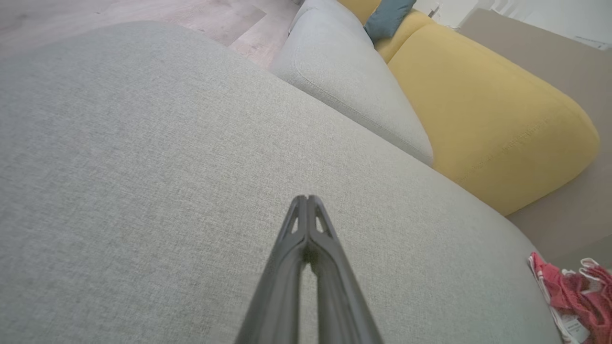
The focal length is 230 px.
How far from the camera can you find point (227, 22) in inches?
56.68

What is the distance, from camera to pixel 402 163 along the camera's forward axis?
1.424 feet

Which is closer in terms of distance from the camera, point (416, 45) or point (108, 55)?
point (108, 55)

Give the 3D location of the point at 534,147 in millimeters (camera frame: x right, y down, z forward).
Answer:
(612, -93, 599)

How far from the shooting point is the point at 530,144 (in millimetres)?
599

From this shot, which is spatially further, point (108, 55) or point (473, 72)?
point (473, 72)

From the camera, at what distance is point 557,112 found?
1.853 ft

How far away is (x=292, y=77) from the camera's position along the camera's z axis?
23.37 inches

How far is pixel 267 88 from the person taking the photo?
357 millimetres

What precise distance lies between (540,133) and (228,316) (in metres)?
0.822

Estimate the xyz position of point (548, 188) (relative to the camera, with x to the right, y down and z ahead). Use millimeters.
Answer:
(752, 18, 690)

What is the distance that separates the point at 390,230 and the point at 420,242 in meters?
0.050

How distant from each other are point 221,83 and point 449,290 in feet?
1.243

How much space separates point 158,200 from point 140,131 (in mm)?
71

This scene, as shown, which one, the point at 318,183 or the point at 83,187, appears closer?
the point at 83,187

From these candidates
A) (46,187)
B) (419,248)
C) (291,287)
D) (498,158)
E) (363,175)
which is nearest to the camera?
(291,287)

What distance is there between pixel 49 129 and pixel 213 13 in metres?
1.658

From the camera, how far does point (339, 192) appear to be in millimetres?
273

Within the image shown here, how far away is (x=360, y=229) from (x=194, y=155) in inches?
7.12

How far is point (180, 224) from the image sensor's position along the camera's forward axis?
0.546ft

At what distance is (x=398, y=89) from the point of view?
986 mm

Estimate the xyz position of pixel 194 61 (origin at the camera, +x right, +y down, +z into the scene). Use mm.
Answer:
(-148, -161, 306)

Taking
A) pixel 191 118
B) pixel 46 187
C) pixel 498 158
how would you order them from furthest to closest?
pixel 498 158 > pixel 191 118 > pixel 46 187
